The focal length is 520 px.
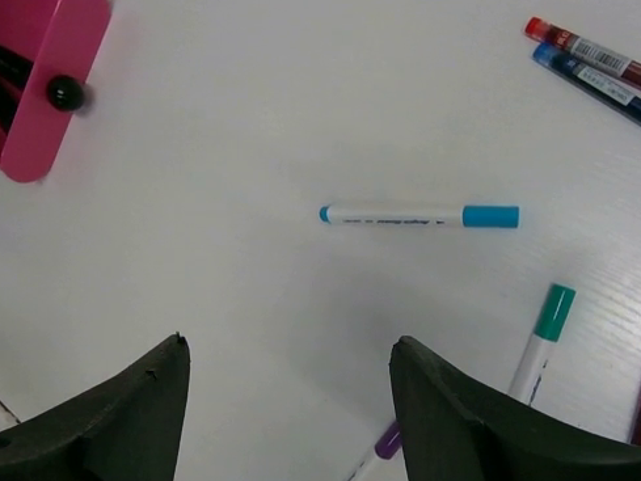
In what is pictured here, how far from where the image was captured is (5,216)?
49.2 cm

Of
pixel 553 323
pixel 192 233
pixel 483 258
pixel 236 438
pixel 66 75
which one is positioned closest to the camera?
pixel 553 323

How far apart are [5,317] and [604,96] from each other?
0.521 meters

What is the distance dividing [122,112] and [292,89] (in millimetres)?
163

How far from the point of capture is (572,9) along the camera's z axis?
29.6cm

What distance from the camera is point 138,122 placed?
427 millimetres

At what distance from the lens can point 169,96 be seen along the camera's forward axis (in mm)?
414

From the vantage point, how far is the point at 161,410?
0.114m

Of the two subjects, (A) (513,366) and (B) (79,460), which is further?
(A) (513,366)

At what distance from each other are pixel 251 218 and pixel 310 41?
0.129 meters

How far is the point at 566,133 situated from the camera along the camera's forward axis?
29.2 centimetres

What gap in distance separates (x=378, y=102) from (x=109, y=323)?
28.0 cm

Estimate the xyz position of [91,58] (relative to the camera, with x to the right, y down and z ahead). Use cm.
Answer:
(-20.0, -15.9, 45.0)

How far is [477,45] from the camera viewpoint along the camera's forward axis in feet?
1.037

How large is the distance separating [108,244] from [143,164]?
0.247ft

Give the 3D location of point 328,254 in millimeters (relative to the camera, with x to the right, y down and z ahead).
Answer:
(5, 10, 346)

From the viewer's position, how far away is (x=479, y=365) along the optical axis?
0.301 meters

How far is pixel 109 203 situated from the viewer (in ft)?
1.424

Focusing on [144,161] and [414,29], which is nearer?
[414,29]

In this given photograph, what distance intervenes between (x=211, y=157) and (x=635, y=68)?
0.893 feet

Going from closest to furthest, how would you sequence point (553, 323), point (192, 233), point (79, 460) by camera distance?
point (79, 460), point (553, 323), point (192, 233)

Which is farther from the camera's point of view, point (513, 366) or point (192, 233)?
point (192, 233)

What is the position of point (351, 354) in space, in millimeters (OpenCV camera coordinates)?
(20, 74, 334)
